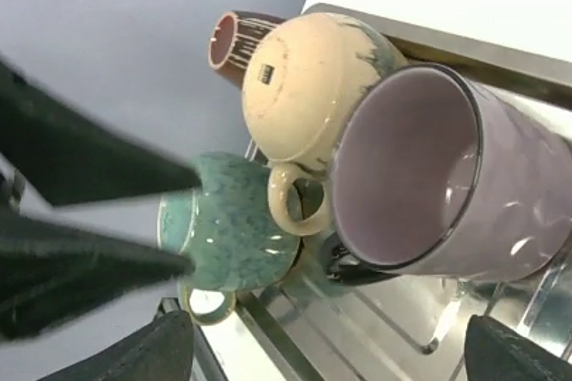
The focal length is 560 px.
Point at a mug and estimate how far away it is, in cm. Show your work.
Position in the image: (316, 65)
Opposite edges: (269, 184), (349, 17)
Span in pixels = sqrt((349 - 269)^2 + (184 - 17)^2) = 185 px
Physical span ≈ 11.1 cm
Depth = focal length * physical span / span in pixels = 560 * 11.1 / 185 = 33.6 cm
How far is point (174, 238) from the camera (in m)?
0.411
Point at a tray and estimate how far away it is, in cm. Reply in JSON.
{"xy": [368, 356], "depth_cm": 35.9}
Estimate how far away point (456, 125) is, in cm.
26.1
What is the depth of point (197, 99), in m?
0.520
